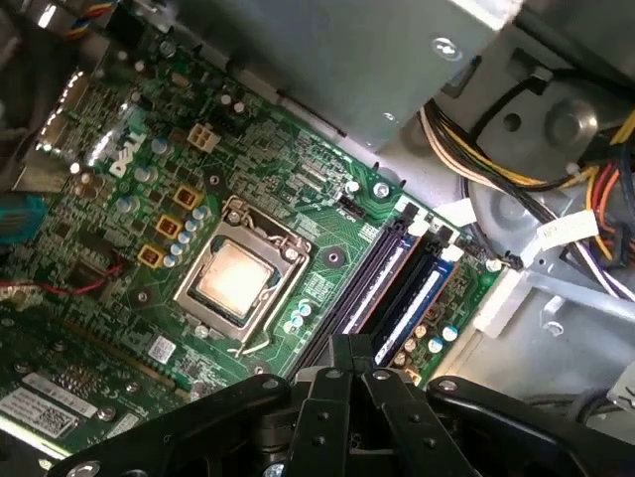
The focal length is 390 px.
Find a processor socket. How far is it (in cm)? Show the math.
Position in the image: (252, 260)
Endpoints: (209, 326), (275, 221)
Apparent size = sqrt((275 - 209)**2 + (326 - 221)**2) = 124 px
True size ~ 6.6 cm
Distance from the camera = focal length * true size / apparent size = 390 * 6.6 / 124 = 20.8 cm
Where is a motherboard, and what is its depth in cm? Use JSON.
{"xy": [210, 238], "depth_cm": 20.6}
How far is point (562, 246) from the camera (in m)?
0.212
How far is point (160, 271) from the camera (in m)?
0.211
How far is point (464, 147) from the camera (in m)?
0.202
